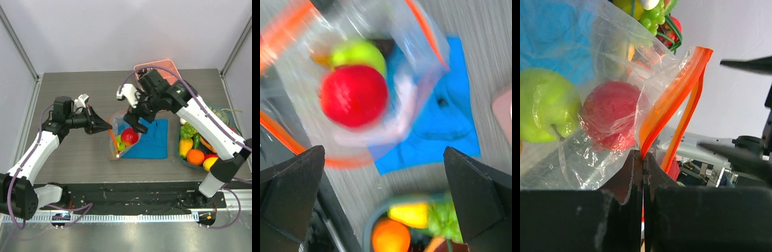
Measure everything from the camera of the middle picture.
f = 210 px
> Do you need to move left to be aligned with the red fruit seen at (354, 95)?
Yes.
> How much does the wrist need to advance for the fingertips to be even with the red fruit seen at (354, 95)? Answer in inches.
2.8 in.
